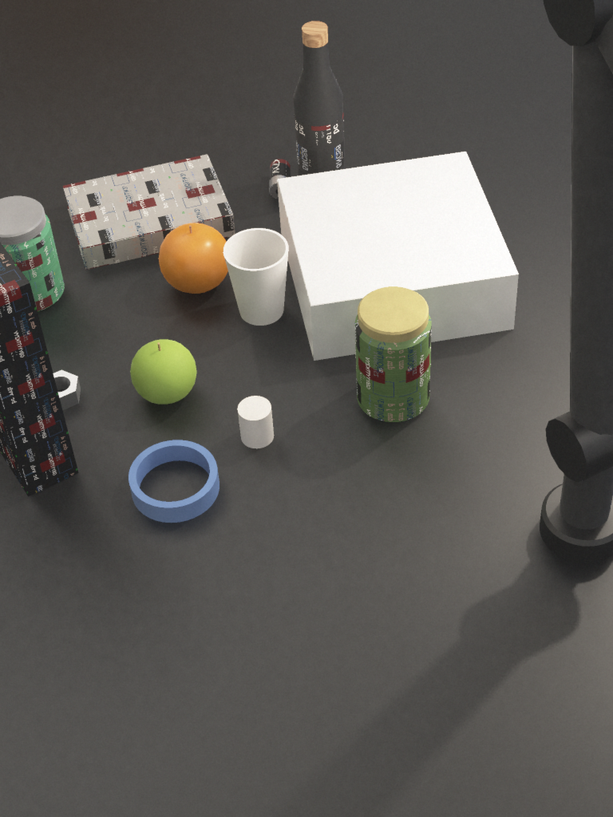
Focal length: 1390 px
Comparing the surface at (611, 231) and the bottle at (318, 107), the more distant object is the bottle at (318, 107).
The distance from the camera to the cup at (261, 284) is 5.1 ft.
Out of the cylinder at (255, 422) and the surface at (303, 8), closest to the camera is the cylinder at (255, 422).
